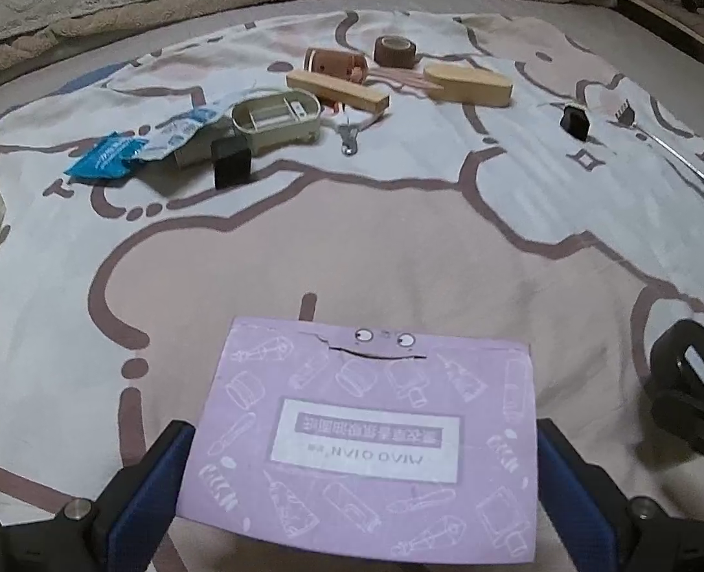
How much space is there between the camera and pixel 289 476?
91 millimetres

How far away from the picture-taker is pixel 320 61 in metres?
0.32

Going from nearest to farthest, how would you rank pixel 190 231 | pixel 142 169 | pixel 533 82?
pixel 190 231 < pixel 142 169 < pixel 533 82

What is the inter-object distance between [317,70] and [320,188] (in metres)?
0.16

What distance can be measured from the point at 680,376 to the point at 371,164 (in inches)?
8.47

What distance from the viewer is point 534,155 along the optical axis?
0.27 metres

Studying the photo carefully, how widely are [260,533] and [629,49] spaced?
100.9 cm

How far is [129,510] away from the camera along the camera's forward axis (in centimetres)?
6.7

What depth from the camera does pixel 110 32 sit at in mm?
512

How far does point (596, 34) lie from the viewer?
0.63m

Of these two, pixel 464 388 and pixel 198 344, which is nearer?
pixel 464 388

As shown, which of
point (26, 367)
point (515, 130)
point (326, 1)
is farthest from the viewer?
point (326, 1)

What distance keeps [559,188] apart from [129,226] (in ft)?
0.94

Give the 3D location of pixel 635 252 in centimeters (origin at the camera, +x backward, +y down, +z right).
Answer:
(-21.4, -2.6, 18.7)

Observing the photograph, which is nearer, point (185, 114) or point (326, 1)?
point (185, 114)

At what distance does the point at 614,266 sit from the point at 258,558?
242 mm

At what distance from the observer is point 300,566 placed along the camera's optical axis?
0.12 meters

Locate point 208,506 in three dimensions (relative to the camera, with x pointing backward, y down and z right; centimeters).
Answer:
(-8.6, 5.6, -3.7)

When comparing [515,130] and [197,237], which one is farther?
[515,130]

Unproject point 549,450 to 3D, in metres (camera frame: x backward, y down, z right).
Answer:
(-0.088, 0.042, 0.052)

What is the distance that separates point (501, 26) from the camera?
1.429 ft

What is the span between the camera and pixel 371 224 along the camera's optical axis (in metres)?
0.22

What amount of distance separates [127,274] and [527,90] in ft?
1.29
